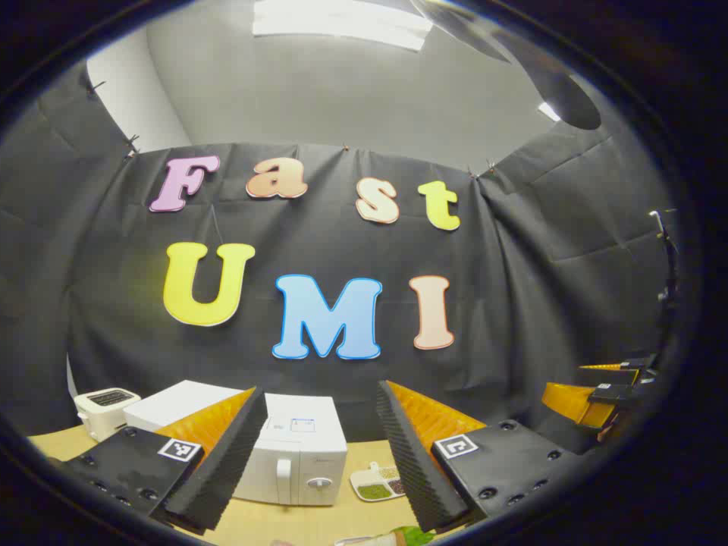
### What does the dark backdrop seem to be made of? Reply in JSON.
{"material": "fabric"}

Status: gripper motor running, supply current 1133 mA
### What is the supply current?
1133 mA

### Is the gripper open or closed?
The gripper is open.

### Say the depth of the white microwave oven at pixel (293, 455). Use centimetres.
27.6

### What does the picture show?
A fisheye view past two gripper fingers shows a table with white appliances in front of a dark curtain decorated with colourful letters.

